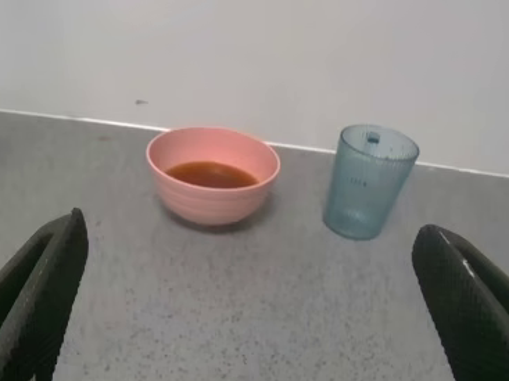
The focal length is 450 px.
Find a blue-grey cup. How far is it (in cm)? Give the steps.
Position in the image: (369, 180)
Opposite edges: (355, 238), (383, 128)
Span in the image = sqrt((383 - 355)^2 + (238 - 128)^2) = 114 px
Physical span ≈ 13.0 cm
Depth = focal length * physical span / span in the image = 450 * 13.0 / 114 = 51.3 cm
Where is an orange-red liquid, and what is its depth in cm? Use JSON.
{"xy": [214, 175], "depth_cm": 55.9}
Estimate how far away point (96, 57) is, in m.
0.638
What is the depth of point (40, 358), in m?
0.091
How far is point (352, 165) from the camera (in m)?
0.470
